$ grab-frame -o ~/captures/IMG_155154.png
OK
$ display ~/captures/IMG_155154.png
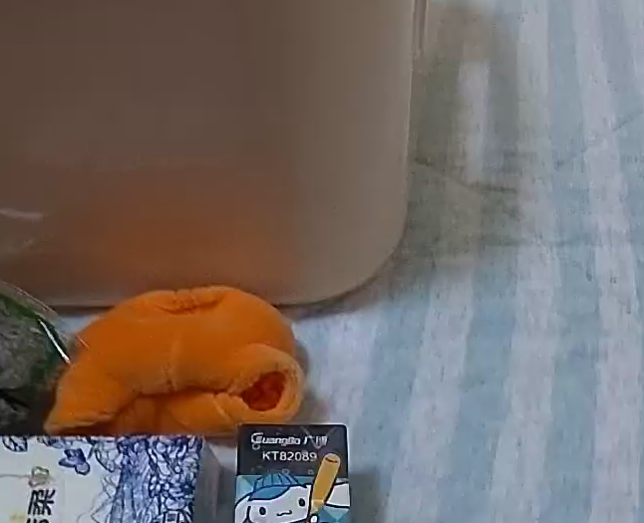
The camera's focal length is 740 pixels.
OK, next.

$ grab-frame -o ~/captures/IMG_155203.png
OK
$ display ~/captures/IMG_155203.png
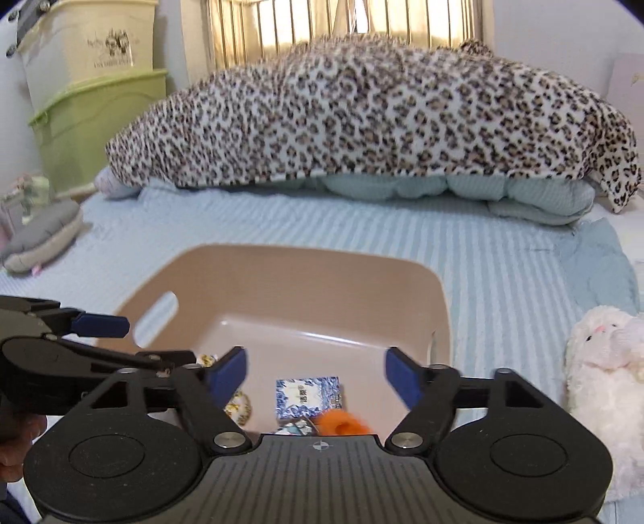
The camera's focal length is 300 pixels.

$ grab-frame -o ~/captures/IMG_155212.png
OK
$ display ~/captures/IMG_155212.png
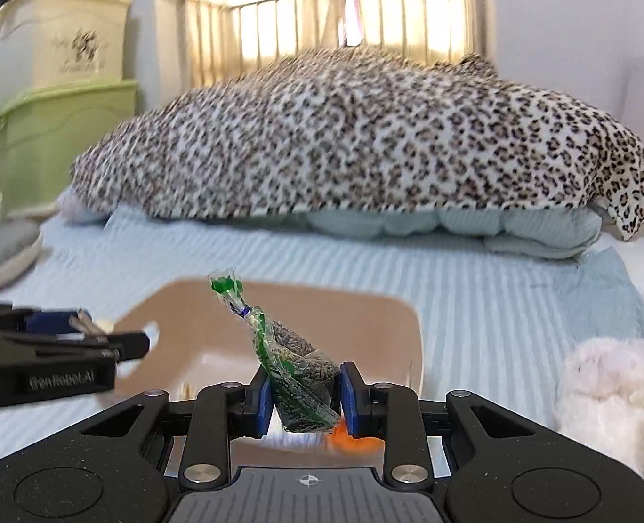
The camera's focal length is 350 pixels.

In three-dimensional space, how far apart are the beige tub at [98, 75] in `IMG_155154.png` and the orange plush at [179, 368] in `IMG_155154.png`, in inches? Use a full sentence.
Between the beige tub at [98, 75] in `IMG_155154.png` and the orange plush at [179, 368] in `IMG_155154.png`, the distance is 2.9 inches.

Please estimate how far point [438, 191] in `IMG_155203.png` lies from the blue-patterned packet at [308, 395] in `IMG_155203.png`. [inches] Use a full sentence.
The straight-line distance between point [438, 191] in `IMG_155203.png` and the blue-patterned packet at [308, 395] in `IMG_155203.png` is 23.1 inches.

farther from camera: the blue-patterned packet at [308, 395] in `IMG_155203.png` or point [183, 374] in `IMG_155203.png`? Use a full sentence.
Depth comparison of the blue-patterned packet at [308, 395] in `IMG_155203.png` and point [183, 374] in `IMG_155203.png`: the farther is the blue-patterned packet at [308, 395] in `IMG_155203.png`.

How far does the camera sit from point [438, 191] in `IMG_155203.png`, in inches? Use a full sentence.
Along the camera's viewing axis, point [438, 191] in `IMG_155203.png` is 26.1 inches out.

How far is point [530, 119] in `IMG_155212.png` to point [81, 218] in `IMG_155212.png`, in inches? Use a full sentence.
The real-world distance between point [530, 119] in `IMG_155212.png` and point [81, 218] in `IMG_155212.png` is approximately 48.0 inches.

